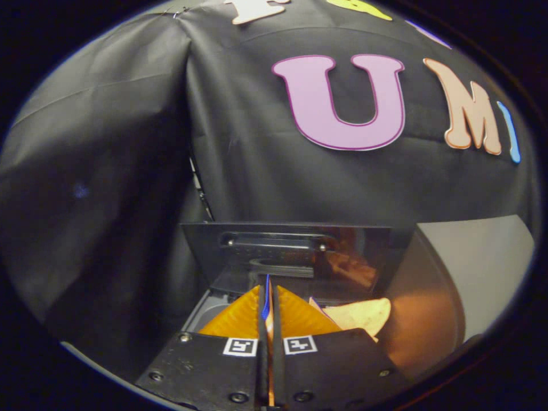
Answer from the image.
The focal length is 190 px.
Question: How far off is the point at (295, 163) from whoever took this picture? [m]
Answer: approximately 0.466m

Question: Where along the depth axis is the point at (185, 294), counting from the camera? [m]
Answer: approximately 0.413m

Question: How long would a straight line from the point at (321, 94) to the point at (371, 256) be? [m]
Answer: approximately 0.398m

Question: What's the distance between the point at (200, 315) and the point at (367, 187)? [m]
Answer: approximately 0.539m

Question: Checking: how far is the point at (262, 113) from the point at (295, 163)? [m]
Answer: approximately 0.170m

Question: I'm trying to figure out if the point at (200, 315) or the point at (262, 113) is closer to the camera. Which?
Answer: the point at (200, 315)

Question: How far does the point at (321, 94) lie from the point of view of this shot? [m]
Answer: approximately 0.348m

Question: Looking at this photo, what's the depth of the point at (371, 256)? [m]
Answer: approximately 0.256m

